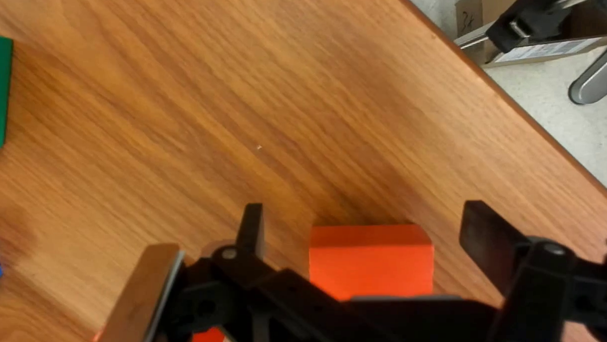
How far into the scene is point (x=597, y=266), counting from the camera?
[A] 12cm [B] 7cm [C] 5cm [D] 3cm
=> [A]
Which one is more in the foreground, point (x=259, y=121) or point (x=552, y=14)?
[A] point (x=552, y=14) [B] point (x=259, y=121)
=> [B]
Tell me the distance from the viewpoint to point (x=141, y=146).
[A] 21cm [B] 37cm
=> [A]
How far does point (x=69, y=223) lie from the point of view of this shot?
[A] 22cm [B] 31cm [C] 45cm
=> [A]
